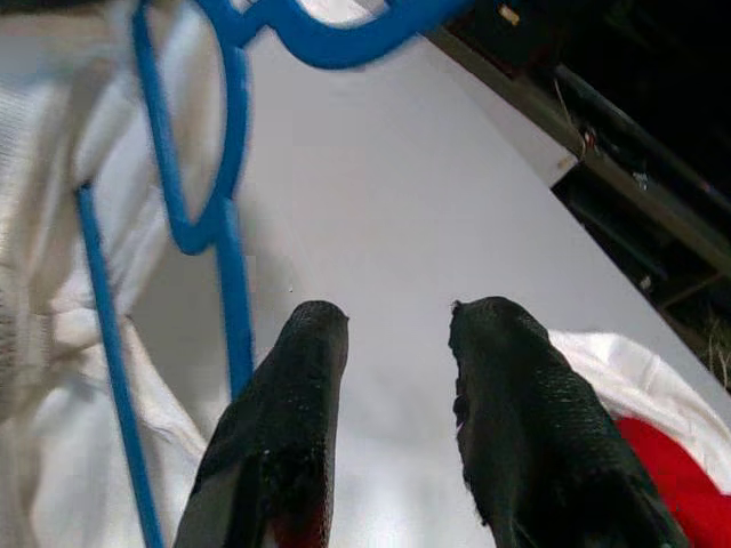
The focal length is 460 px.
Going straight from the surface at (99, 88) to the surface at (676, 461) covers 40 centimeters.
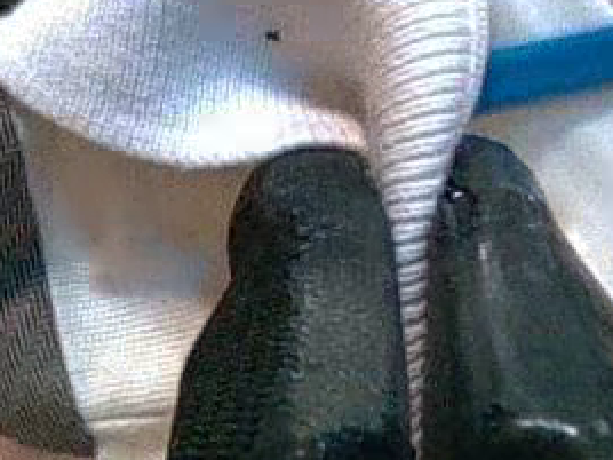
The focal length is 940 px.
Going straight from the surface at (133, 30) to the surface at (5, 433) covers 5 centimeters.
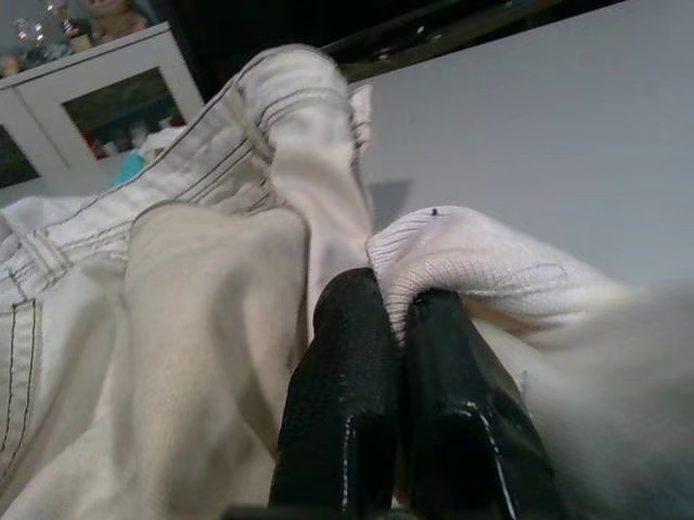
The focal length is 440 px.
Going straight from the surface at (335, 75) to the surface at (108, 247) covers 14 centimeters.
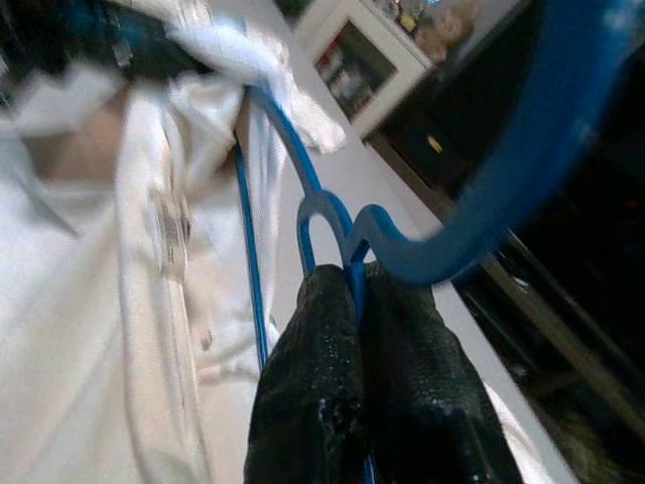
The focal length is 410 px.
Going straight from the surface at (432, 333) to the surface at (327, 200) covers 5 centimeters.
